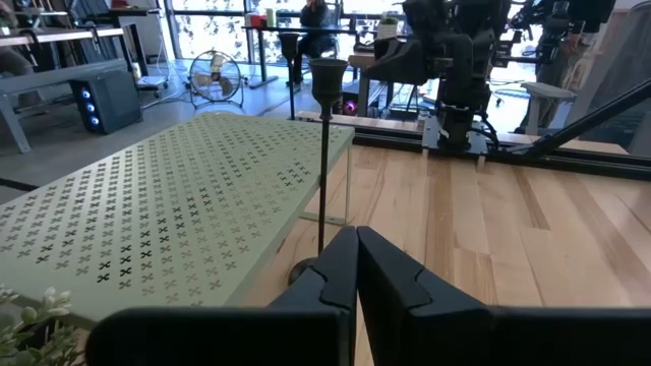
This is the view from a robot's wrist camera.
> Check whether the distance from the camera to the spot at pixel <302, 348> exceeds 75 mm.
No.
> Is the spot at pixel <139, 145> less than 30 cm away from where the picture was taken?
No.
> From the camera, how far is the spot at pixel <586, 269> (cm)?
Looks like 39.1 cm.
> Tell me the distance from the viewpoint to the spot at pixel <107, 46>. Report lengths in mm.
About 3110 mm.
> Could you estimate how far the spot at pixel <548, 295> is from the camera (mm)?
Roughly 357 mm from the viewpoint.
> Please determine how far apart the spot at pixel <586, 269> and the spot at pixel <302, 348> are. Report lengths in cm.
Roughly 48.1 cm in a straight line.
